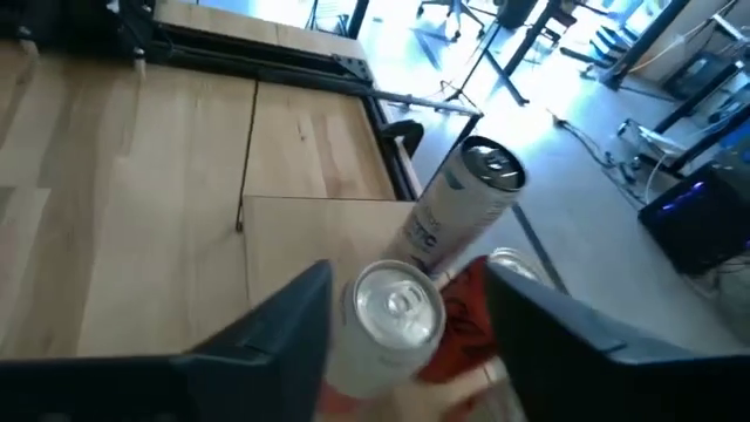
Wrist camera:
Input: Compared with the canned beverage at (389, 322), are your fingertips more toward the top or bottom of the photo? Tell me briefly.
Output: The fingertips are closer to the top edge than the canned beverage at (389, 322).
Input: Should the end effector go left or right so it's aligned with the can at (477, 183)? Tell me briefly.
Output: Right, that's it.
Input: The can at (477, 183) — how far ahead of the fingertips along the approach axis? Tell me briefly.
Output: Something like 151 mm.
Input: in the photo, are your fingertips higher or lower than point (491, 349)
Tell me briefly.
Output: In the photo, the fingertips appear higher than point (491, 349).
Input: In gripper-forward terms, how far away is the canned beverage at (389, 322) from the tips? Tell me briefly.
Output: I'd say 71 mm.
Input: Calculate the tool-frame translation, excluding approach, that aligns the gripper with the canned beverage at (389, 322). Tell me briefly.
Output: Shift 7 mm to the left and 69 mm down.
